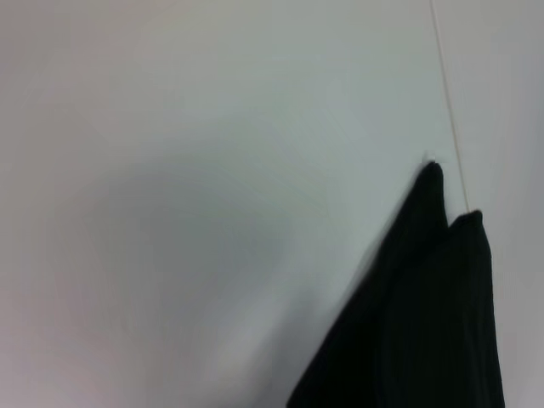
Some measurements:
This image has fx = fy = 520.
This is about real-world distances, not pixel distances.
### I'm wondering how far the point at (161,264) is from the point at (164,240).
7 mm

### Looking at this photo, what's the depth of the point at (13,317)?
113 mm

### How far back from the lens is the point at (376,116)?
248 mm

### Camera distance of the point at (164,240)?
145 mm

### What's the length of the vector from the point at (505,212) to the point at (376,116)?
252 mm

### depth of the point at (41,236)
117 mm

### distance from camera to the point at (505,212)?
444 mm

### Give me the direct distance from the point at (344,161) to the point at (13,317).
150 mm

